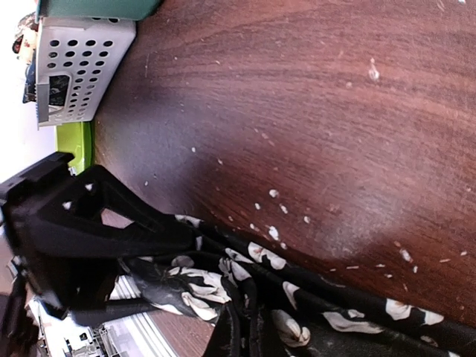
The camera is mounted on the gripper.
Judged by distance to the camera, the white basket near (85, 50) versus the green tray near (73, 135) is closer.
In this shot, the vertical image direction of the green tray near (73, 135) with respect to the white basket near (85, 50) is down.
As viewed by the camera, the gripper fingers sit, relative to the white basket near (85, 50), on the right.
